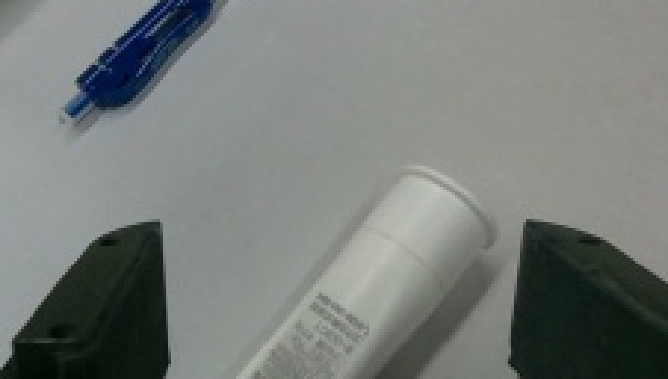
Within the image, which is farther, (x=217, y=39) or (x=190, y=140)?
(x=217, y=39)

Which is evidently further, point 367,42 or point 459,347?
point 367,42

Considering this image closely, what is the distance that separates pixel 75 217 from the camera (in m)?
0.18

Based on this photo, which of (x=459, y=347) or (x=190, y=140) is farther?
(x=190, y=140)

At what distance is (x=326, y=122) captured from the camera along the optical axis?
0.18m

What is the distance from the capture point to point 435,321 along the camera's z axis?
0.15 metres

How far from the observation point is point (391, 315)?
0.425 ft

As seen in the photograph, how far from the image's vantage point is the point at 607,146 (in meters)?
0.17

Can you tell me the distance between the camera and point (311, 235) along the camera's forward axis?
0.17 m

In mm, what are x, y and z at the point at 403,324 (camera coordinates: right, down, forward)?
(14, 28, 131)

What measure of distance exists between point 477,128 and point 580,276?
0.306 feet

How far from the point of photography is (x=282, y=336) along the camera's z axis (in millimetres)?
129

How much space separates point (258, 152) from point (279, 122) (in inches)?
0.45

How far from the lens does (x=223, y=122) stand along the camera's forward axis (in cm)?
18.9

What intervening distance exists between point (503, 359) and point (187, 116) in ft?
0.37

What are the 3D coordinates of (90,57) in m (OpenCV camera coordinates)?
(-0.082, -0.044, 0.212)

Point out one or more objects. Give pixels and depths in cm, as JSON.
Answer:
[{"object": "small white tube", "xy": [329, 362], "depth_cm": 12.5}]
